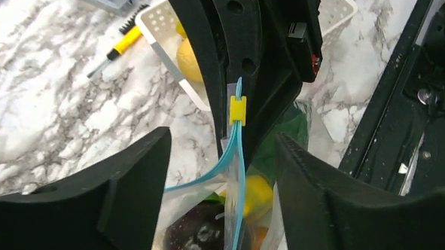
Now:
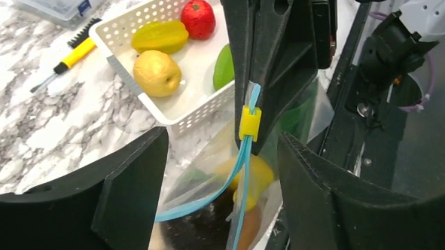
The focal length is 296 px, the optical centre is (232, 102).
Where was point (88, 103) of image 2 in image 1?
[137, 87]
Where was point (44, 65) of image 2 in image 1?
[99, 51]
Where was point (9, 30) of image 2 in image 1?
[70, 19]
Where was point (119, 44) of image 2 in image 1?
[165, 29]
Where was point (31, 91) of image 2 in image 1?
[88, 76]
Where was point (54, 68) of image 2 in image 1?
[107, 55]
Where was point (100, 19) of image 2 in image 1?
[148, 5]
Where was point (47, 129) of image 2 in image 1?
[102, 111]
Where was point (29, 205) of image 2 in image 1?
on the gripper
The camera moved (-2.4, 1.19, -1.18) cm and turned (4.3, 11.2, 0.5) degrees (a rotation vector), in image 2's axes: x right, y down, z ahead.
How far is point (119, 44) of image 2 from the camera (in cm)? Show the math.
Same point in image 1: (165, 29)
Lens distortion: small
Without the rotation = (165, 29) rotated by (-4.3, -11.2, -0.5) degrees = (102, 49)
Shift in x = 102 - 119 = -17 px
Pixels from centre = 102 - 232 = -130 px
Depth = (focal length * move right - pixels from centre * move ahead) / shift = (296 * (-2.4) - (-130) * (-1.18)) / (-17) = (-710.4 - 153.4) / (-17) = -863.8 / (-17) = 50.8 cm
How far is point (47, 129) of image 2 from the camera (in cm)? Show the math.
Same point in image 1: (102, 111)
Lens distortion: small
Without the rotation = (102, 111) rotated by (-4.3, -11.2, -0.5) degrees = (25, 137)
Shift in x = 25 - 47 = -22 px
Pixels from centre = 25 - 232 = -207 px
Depth = (focal length * move right - pixels from centre * move ahead) / shift = (296 * (-2.4) - (-207) * (-1.18)) / (-22) = (-710.4 - 244.26) / (-22) = -954.66 / (-22) = 43.4 cm
